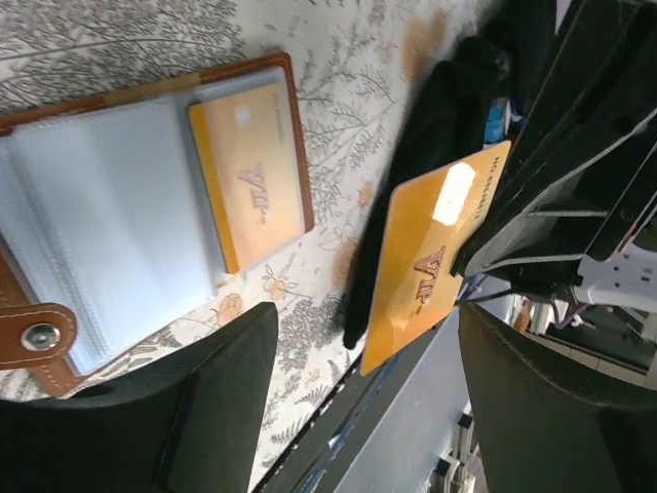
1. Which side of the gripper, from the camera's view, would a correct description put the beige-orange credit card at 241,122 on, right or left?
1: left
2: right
1: left
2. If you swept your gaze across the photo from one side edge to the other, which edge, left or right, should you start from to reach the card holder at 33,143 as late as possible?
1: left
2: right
2: right
